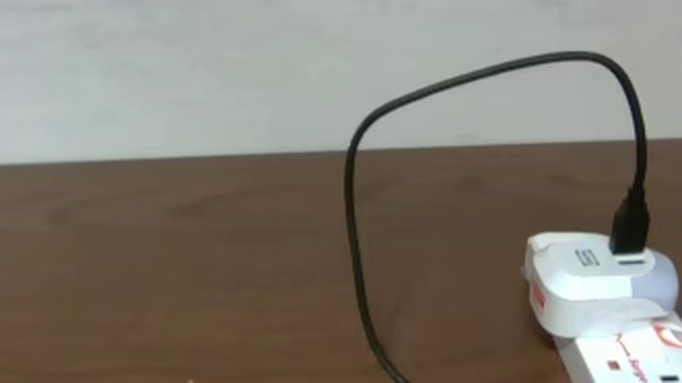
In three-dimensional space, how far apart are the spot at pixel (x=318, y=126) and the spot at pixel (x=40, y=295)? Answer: About 28.0 centimeters.
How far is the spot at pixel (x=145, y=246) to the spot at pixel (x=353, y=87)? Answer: About 22.9 centimeters.
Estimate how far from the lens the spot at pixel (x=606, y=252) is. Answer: About 36.9 centimeters.
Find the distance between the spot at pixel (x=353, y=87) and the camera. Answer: About 59.5 centimeters.
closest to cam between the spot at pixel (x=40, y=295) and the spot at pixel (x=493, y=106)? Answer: The spot at pixel (x=40, y=295).
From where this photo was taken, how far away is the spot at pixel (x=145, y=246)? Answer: About 48.2 centimeters.
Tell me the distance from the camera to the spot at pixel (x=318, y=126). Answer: About 61.0 centimeters.
